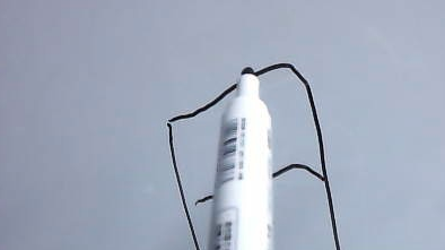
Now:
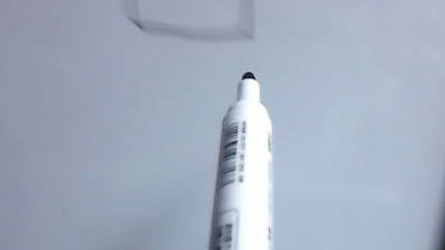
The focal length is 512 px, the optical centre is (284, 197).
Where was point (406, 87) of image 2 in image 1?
out of view
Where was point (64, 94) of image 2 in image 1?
out of view
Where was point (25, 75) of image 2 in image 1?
out of view
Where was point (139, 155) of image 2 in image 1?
out of view
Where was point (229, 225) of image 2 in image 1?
moved
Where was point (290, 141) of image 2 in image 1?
out of view
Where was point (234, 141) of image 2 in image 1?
moved
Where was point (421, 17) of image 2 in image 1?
out of view
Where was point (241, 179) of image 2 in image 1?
moved
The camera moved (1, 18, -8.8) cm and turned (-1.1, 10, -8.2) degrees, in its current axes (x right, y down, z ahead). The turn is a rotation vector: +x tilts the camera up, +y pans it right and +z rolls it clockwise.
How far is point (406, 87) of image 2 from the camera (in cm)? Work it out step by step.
In image 1: out of view, so can't triangulate
Depth by eye ≈ 41.8 cm
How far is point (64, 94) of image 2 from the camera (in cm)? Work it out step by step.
In image 1: out of view, so can't triangulate
Depth by eye ≈ 45.4 cm
